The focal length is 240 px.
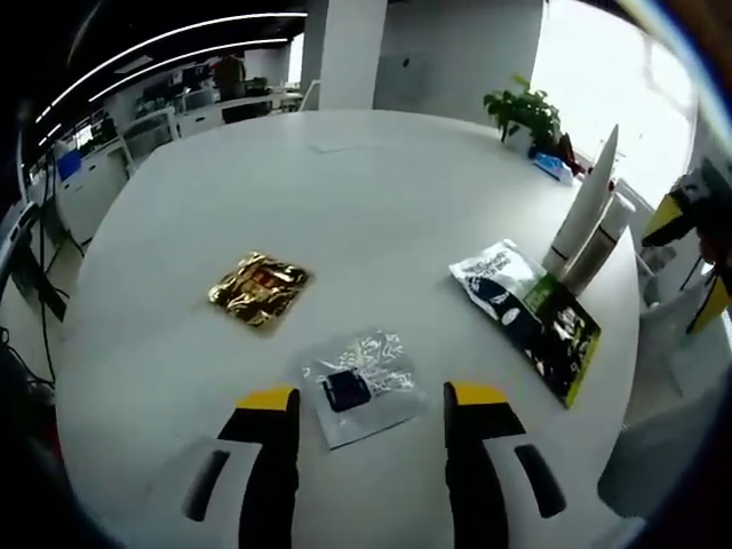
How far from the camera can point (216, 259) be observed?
186 millimetres

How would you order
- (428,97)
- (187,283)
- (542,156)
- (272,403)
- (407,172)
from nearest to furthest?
1. (272,403)
2. (187,283)
3. (407,172)
4. (542,156)
5. (428,97)

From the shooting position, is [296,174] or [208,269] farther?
[296,174]

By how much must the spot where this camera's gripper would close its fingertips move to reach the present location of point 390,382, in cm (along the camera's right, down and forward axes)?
(1.4, 1.3, 0.8)

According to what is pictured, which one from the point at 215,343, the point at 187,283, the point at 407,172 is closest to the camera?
the point at 215,343

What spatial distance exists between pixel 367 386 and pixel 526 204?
1.342ft

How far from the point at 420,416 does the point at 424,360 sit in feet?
0.122

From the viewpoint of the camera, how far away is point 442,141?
593 mm

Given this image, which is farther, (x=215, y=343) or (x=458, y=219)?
(x=458, y=219)

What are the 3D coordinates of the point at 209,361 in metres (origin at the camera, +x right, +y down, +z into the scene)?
(-0.103, 0.056, 0.123)

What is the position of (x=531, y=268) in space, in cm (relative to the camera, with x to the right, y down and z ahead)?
(17.2, -0.6, 21.8)

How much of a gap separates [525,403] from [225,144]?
2.266ft

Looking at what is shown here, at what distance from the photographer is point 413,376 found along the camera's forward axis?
0.136 meters

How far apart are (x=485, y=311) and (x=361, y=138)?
47.7 cm

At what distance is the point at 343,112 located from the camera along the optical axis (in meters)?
0.809

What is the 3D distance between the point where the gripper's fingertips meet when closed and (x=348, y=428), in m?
0.036

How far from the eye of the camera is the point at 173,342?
125 mm

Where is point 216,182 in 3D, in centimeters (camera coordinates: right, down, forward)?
(-23.4, -13.9, 29.5)

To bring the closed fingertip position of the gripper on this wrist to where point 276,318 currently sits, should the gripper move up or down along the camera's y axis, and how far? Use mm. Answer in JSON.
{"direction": "up", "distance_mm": 20}

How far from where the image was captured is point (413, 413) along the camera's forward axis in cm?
11.9

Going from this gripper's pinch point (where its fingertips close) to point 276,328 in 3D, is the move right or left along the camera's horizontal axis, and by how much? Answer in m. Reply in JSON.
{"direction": "left", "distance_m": 0.060}

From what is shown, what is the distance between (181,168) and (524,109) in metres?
1.120

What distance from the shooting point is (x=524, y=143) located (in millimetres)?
739

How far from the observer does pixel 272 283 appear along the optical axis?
0.570ft

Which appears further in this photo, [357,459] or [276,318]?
[276,318]

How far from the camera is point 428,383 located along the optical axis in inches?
5.22

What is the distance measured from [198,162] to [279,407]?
1.668 feet
